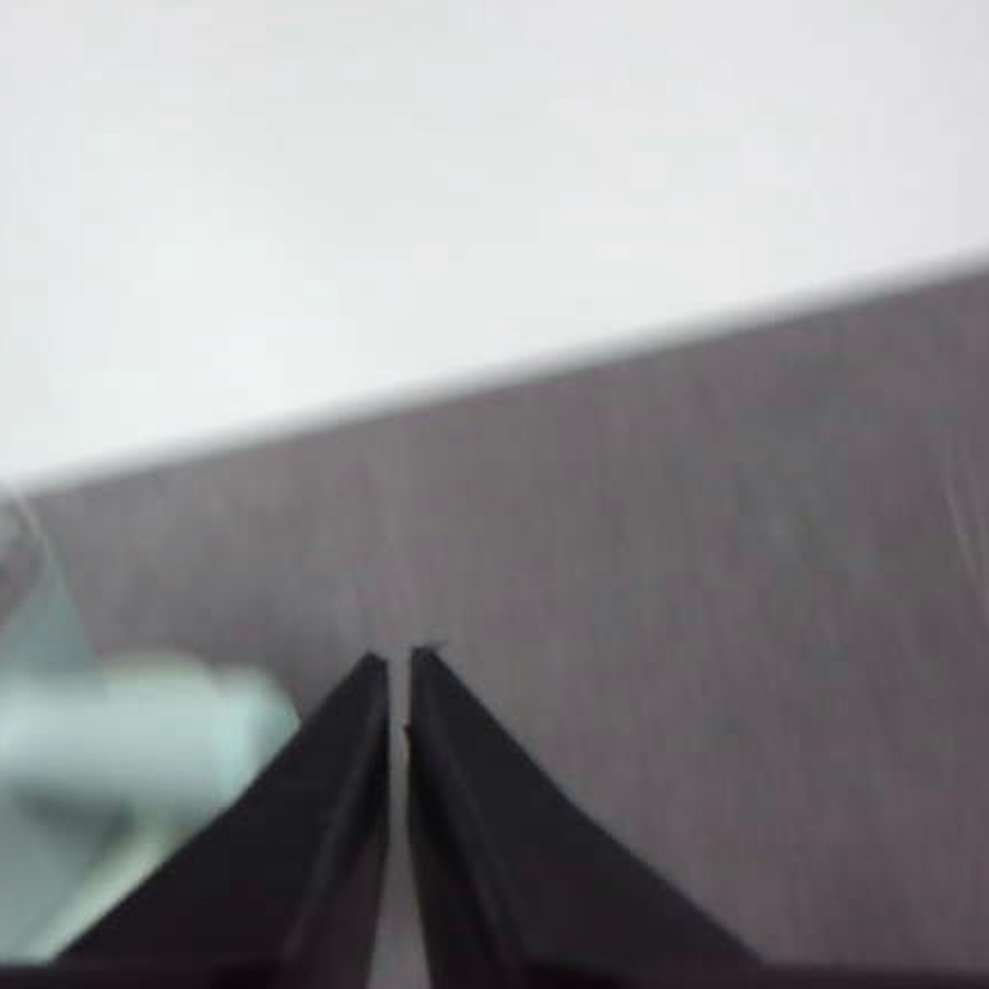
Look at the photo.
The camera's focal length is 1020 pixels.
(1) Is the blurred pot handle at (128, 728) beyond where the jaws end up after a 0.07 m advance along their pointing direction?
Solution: yes
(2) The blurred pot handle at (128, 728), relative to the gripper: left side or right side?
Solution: Hmm, left.
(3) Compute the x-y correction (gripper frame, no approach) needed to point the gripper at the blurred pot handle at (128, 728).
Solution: Shift 0.067 m to the left and 0.088 m down.
